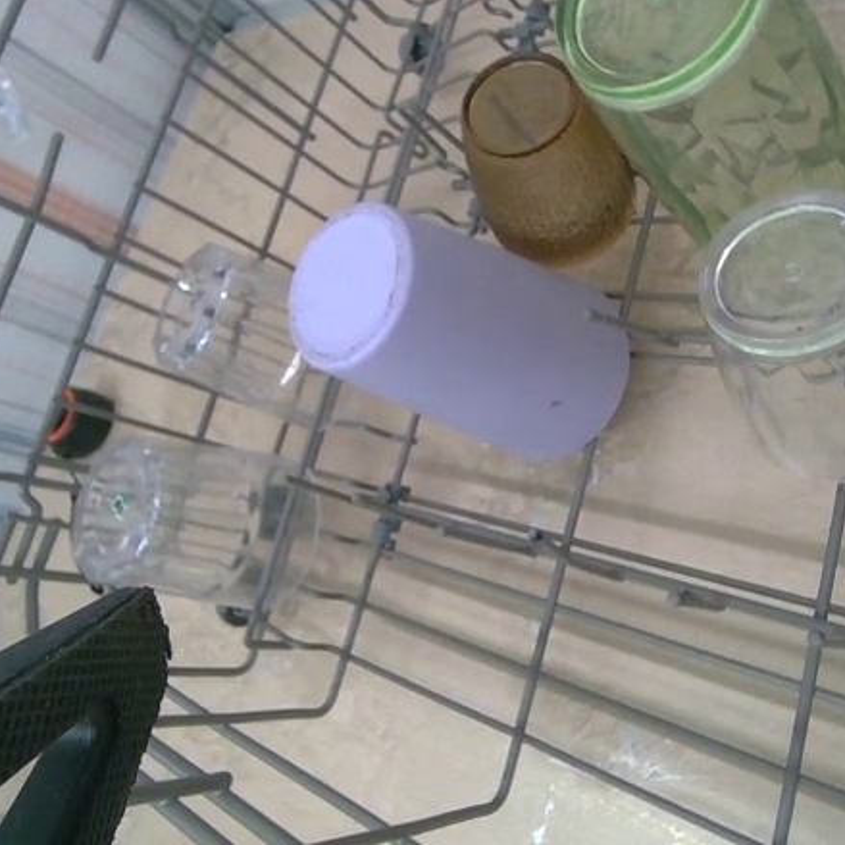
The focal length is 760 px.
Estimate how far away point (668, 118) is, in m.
0.213
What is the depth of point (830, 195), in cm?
22.1
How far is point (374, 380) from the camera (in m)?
0.259
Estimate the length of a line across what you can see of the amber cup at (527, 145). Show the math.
True span: about 9.4 cm
Endpoints: (479, 74), (599, 253)
Span in pixels = sqrt((599 - 479)^2 + (253 - 74)^2) = 216 px
